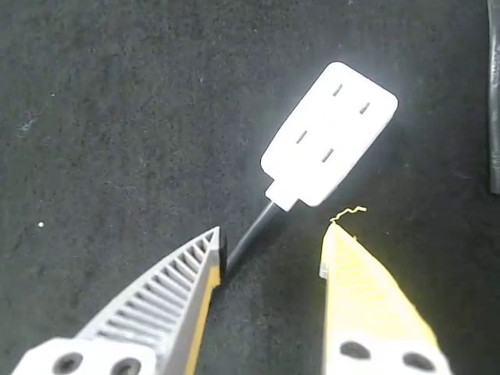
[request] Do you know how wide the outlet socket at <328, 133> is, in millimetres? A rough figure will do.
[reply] ~30 mm.
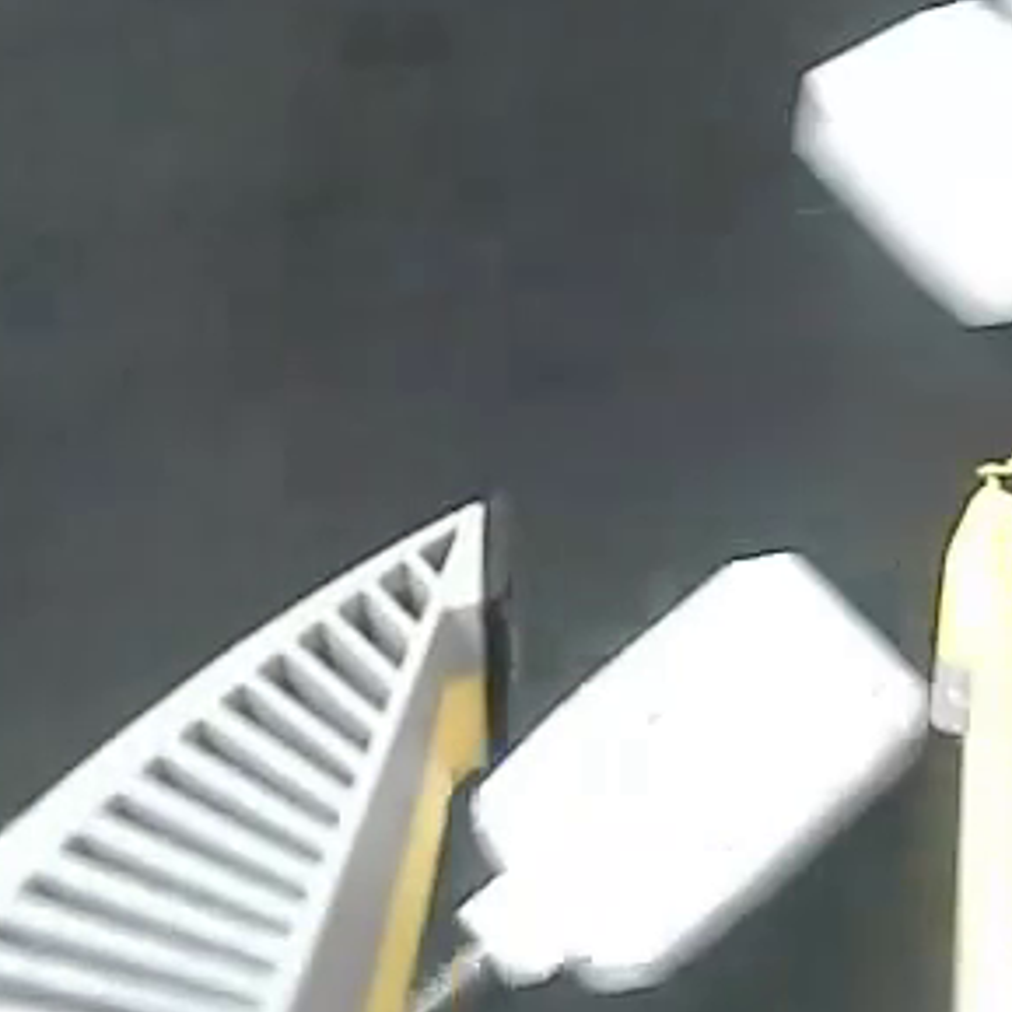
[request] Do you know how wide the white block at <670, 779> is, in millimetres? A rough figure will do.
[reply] ~32 mm.
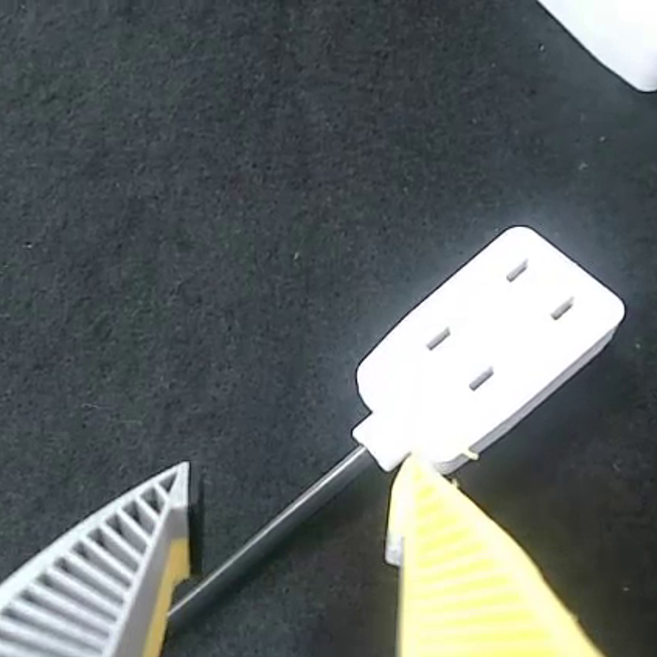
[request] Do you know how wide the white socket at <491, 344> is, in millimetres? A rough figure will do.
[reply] ~30 mm.
